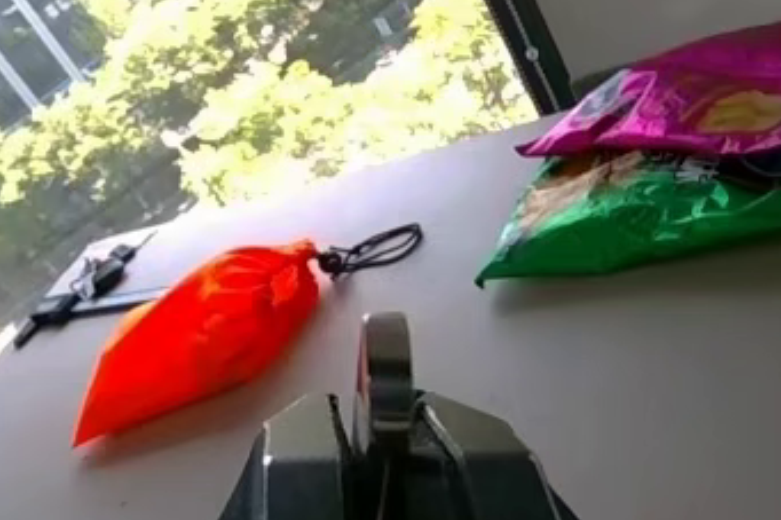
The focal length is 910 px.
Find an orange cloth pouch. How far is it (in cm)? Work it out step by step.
Location: (234, 314)
Edges: (200, 266), (267, 367)
Apparent size = sqrt((267 - 200)**2 + (367 - 266)**2) = 121 px
True size ~ 8.1 cm
Distance from the camera = focal length * true size / apparent size = 910 * 8.1 / 121 = 60.9 cm
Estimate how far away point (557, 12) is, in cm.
74.1
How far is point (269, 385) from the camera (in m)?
0.596
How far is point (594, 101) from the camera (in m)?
0.541
